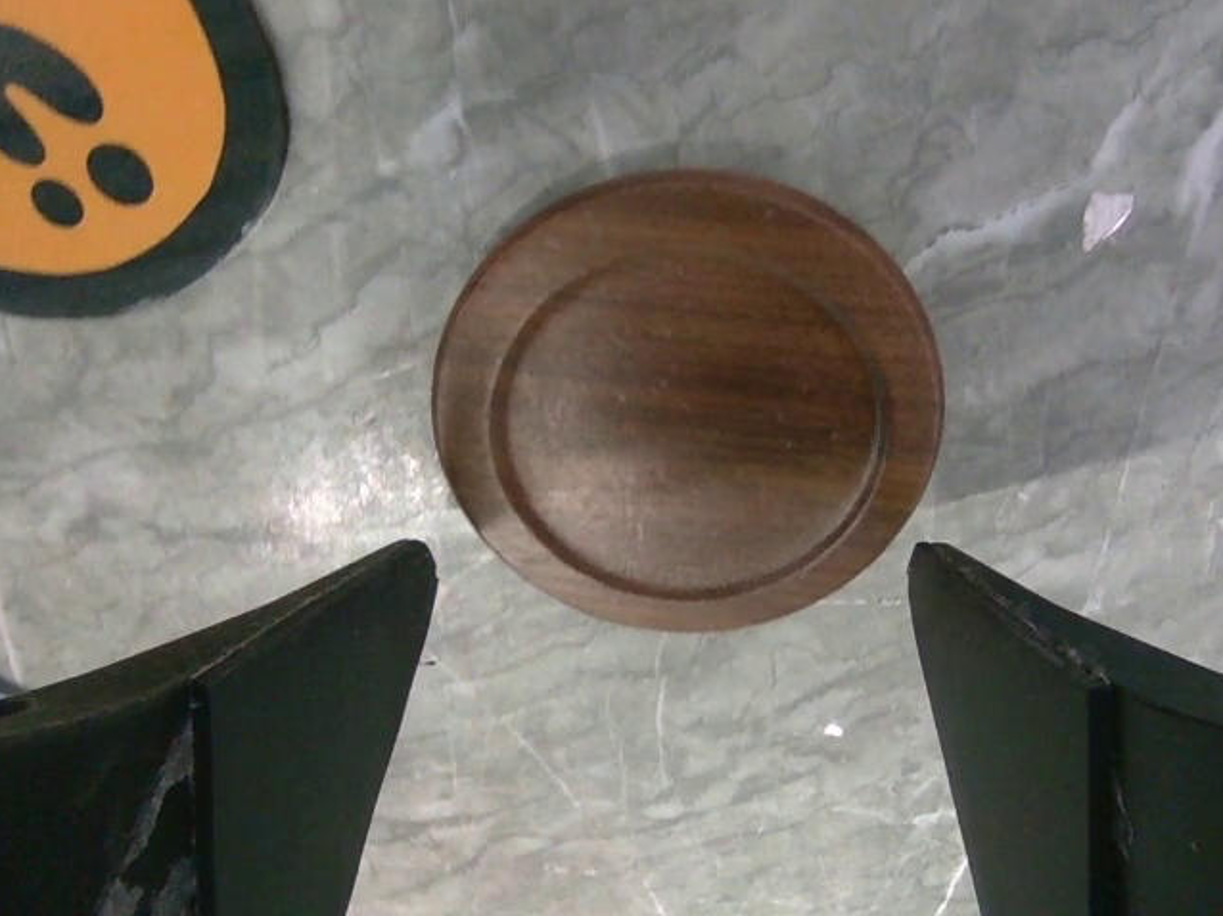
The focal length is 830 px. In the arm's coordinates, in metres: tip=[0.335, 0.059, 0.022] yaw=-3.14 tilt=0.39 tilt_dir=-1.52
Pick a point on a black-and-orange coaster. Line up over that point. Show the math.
Black-and-orange coaster: at (79, 119)
Where the gripper would land: (671, 532)
Error right in the picture ~ -0.090 m
Error up in the picture ~ 0.073 m
Picture right, in the arm's axes = (cos(yaw), sin(yaw)) = (cos(-3.14), sin(-3.14)) = (-1.000, -0.002)
Picture up, in the arm's axes = (-sin(yaw), cos(yaw)) = (0.002, -1.000)
Move = error right * picture right + error up * picture up = -0.090 * (-1.000, -0.002) + 0.073 * (0.002, -1.000) = (0.090, -0.073) m
Target = tip + move = (0.335, 0.059) + (0.090, -0.073) = (0.425, -0.014) m
Distance to move = sqrt(0.090**2 + (-0.073)**2) = 0.116 m
Lined up to begin with (within 0.02 m)? 0.116 >= 0.02, so no
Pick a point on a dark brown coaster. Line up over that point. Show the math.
Dark brown coaster: at (689, 403)
Where the gripper would land: (671, 532)
Error right in the picture ~ 0.003 m
Error up in the picture ~ 0.027 m
Picture right, in the arm's axes = (cos(yaw), sin(yaw)) = (cos(-3.14), sin(-3.14)) = (-1.000, -0.002)
Picture up, in the arm's axes = (-sin(yaw), cos(yaw)) = (0.002, -1.000)
Move = error right * picture right + error up * picture up = 0.003 * (-1.000, -0.002) + 0.027 * (0.002, -1.000) = (-0.003, -0.027) m
Target = tip + move = (0.335, 0.059) + (-0.003, -0.027) = (0.332, 0.032) m
Distance to move = sqrt((-0.003)**2 + (-0.027)**2) = 0.027 m
Lined up to begin with (within 0.02 m)? 0.027 >= 0.02, so no
